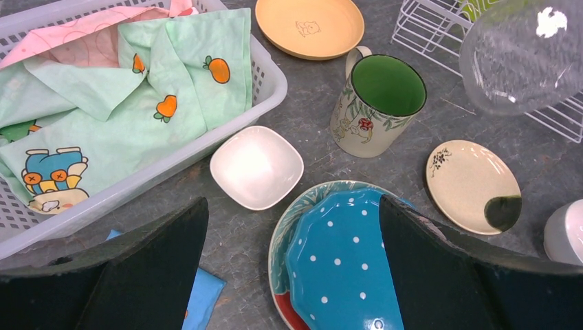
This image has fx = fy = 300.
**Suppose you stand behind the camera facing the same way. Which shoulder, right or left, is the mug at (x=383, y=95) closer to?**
right

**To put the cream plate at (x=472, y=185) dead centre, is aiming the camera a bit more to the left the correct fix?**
no

